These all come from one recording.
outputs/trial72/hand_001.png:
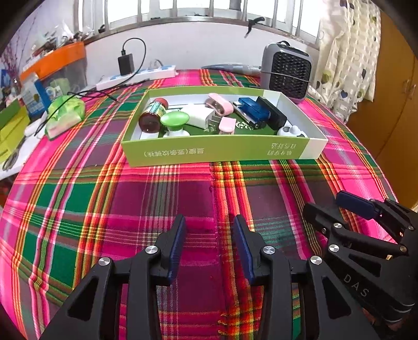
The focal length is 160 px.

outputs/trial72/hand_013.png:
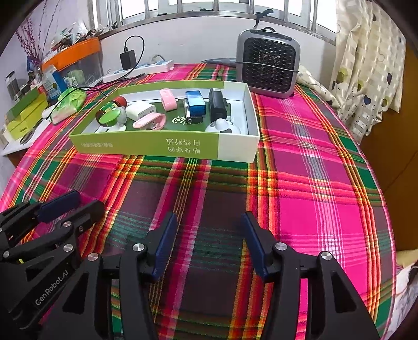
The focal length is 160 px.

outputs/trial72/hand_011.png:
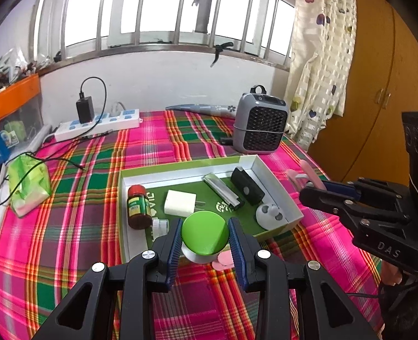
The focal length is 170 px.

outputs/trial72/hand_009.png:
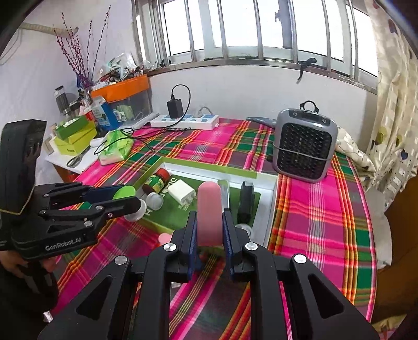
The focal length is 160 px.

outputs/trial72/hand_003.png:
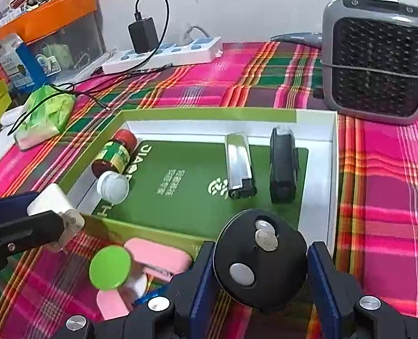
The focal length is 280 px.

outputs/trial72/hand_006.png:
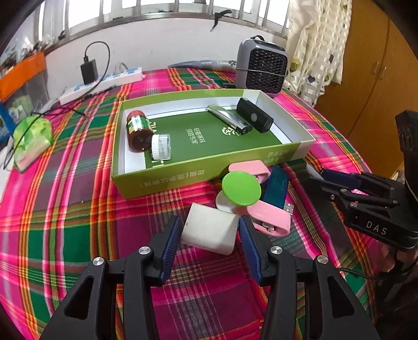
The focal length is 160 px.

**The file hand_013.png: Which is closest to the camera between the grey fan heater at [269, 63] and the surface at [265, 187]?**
surface at [265, 187]

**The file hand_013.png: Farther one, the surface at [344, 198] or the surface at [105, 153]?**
surface at [105, 153]

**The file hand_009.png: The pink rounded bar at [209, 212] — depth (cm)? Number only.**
11.1

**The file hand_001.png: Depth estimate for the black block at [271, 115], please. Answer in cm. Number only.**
21.2

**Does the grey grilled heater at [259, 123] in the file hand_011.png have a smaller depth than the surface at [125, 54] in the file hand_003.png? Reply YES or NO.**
YES.

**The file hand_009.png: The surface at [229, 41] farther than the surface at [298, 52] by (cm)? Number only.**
7.4

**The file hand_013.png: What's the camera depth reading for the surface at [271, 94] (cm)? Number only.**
26.1

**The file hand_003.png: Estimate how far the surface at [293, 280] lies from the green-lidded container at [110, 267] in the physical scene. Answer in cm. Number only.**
12.3

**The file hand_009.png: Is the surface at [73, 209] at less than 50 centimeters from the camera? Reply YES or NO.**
YES.

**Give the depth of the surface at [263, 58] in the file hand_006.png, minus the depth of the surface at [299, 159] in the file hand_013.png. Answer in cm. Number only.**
7.6

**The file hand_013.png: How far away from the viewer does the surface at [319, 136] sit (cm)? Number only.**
19.7

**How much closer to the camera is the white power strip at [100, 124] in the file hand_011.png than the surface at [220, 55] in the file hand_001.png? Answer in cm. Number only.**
16.3

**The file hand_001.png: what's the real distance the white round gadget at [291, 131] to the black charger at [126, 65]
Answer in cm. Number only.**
46.9

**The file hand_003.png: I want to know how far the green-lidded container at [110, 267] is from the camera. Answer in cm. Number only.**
17.4

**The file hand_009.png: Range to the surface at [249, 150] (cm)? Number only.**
37.7

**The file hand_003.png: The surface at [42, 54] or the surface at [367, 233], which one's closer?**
surface at [367, 233]

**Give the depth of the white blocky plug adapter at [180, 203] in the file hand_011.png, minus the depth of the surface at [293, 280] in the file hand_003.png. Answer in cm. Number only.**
10.8

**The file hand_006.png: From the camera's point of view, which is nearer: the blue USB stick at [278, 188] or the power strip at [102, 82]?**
blue USB stick

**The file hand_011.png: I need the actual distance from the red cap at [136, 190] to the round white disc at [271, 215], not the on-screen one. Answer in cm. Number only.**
18.8

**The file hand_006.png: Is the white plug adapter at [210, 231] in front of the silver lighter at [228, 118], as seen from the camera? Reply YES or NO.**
YES.

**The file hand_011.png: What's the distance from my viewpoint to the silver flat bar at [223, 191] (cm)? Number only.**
26.0

